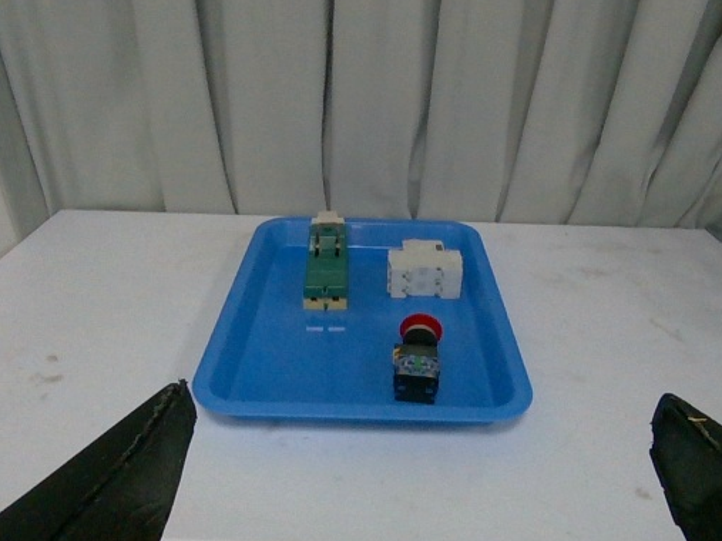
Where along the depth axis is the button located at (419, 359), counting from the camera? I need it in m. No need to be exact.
I'd say 0.46 m.
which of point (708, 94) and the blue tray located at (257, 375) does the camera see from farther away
Point (708, 94).
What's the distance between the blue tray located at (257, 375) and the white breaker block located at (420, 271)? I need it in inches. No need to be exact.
They're about 8 in apart.
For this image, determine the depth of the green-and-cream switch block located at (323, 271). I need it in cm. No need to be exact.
Around 58 cm.
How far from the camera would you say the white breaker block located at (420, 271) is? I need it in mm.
Somewhere near 578 mm.
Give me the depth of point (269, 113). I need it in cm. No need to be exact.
That's 67 cm.
